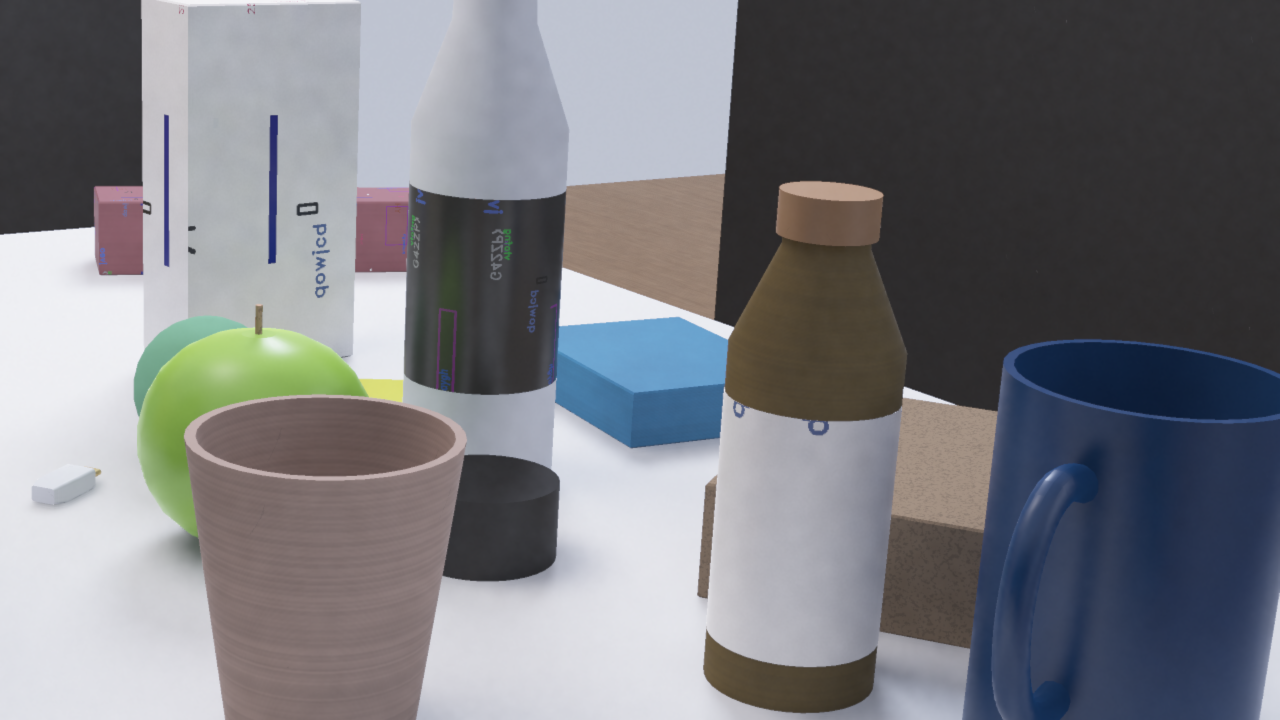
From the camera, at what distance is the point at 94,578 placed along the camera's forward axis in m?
0.637

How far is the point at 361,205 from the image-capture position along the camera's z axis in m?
1.076

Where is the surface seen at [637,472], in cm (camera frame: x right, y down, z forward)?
(-0.1, 4.5, 77.8)

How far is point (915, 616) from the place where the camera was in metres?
0.629

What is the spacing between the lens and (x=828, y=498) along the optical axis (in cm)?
55.4

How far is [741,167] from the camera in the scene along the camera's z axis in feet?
4.817

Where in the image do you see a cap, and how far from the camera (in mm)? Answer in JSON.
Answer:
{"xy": [503, 520], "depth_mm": 651}

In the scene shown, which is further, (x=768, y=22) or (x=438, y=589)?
(x=768, y=22)

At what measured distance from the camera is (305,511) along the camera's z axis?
49.2cm

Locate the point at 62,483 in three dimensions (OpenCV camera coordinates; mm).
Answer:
(-210, 45, 701)

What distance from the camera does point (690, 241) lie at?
5.907 meters

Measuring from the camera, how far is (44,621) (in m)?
0.602

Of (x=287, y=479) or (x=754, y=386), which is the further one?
(x=754, y=386)

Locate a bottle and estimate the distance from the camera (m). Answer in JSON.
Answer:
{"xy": [807, 464], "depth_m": 0.551}

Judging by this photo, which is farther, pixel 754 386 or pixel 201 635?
pixel 201 635

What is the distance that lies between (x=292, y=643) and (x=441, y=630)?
0.111m

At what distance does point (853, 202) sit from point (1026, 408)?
0.076m

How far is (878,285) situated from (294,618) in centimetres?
19.0

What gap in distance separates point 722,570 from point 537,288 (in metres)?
0.188
